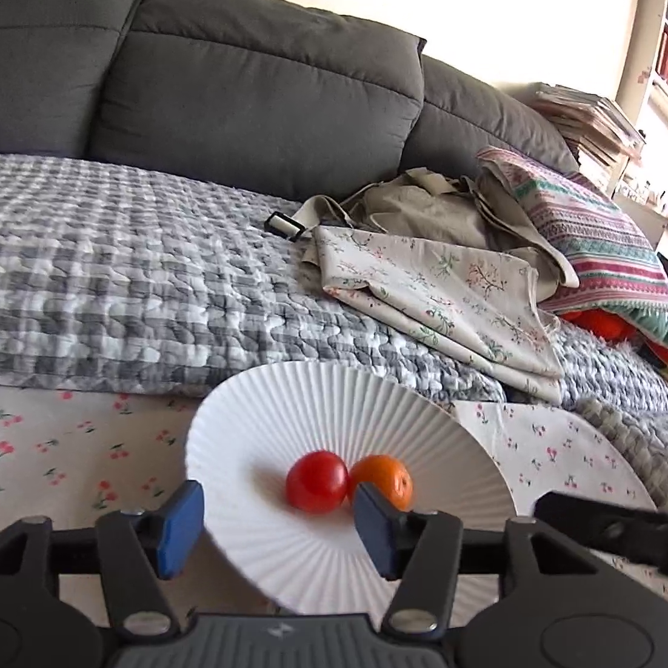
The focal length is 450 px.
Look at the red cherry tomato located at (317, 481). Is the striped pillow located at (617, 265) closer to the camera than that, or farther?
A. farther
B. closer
A.
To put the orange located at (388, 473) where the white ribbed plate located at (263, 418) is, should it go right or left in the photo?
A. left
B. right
A.
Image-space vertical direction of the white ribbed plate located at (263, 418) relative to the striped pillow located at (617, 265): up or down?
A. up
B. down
B.
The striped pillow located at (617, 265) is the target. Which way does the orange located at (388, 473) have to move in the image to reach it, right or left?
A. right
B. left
A.
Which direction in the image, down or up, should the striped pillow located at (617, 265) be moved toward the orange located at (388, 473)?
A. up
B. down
B.
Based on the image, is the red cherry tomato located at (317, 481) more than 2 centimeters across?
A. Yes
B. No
A.
